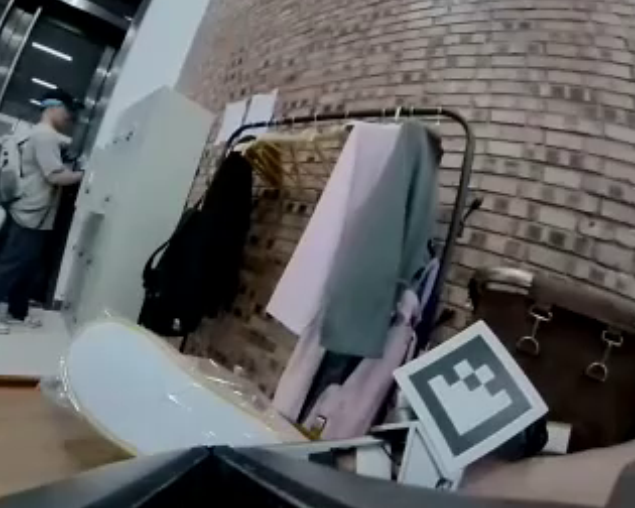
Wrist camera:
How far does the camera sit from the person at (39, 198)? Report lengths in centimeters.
approx. 133.7 cm
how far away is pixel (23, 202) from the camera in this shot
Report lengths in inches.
approx. 50.1 in
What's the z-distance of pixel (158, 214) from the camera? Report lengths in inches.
approx. 68.8 in
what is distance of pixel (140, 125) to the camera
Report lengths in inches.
approx. 66.7 in
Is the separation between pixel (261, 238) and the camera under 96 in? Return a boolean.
true
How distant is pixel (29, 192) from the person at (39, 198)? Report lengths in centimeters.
approx. 7.5 cm
